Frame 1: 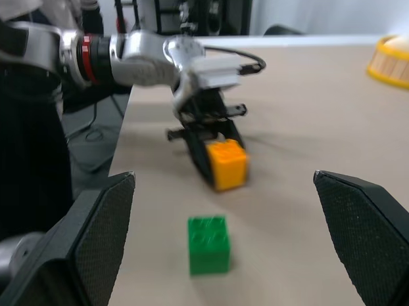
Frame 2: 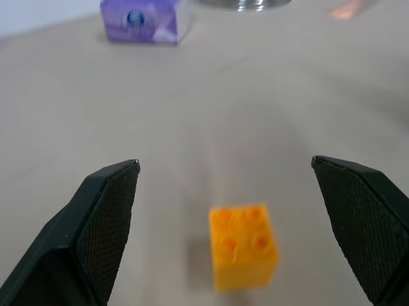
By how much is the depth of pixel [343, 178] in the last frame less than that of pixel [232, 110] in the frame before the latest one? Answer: 9.0 inches
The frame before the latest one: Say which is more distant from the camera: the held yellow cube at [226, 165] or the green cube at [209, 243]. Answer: the held yellow cube
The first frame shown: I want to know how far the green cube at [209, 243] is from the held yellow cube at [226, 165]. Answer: 3.5 inches
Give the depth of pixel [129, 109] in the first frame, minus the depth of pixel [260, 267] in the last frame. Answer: 11.8 inches
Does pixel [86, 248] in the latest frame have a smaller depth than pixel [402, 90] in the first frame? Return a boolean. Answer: true
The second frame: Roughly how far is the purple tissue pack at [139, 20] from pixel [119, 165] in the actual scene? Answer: 13.9 inches
